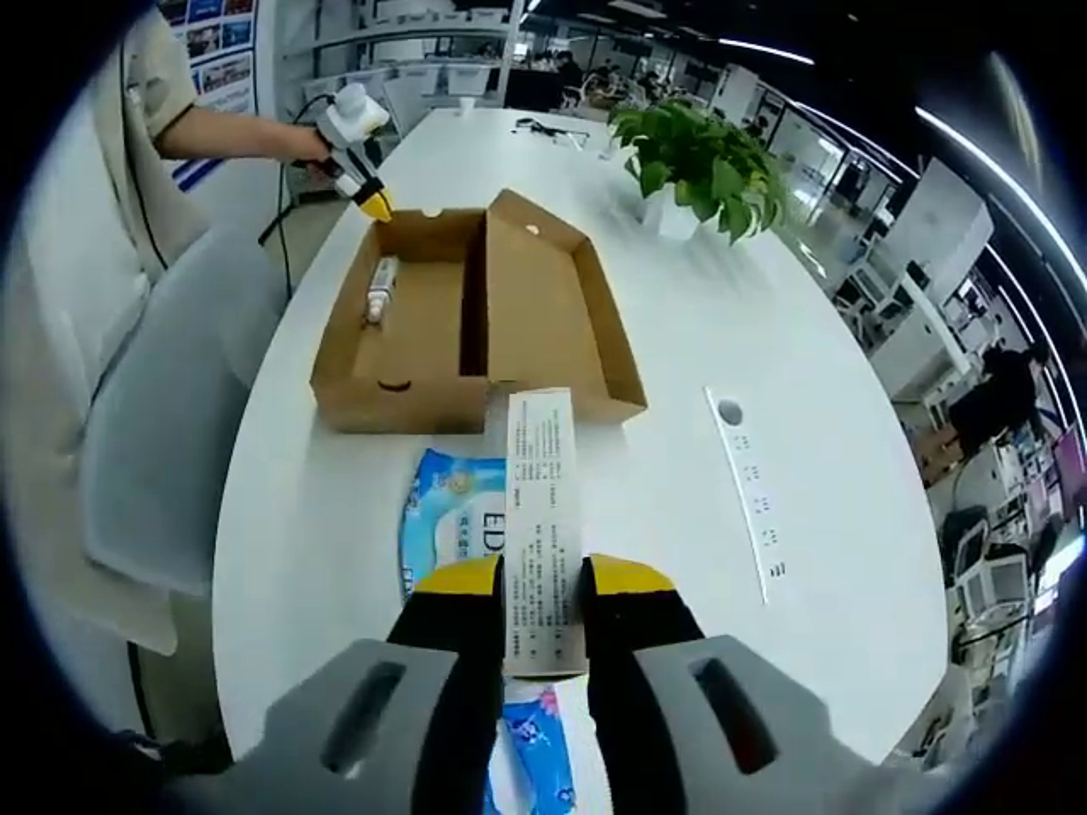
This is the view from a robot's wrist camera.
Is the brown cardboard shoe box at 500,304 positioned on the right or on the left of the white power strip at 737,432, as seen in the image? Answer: left
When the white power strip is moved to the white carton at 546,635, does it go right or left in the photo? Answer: left
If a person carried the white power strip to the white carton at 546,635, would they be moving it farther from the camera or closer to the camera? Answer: closer
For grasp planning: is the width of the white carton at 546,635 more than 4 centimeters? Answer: no
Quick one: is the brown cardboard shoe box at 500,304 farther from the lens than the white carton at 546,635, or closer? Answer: farther
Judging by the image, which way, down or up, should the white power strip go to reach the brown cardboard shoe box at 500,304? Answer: up
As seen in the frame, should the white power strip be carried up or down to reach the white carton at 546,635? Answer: down
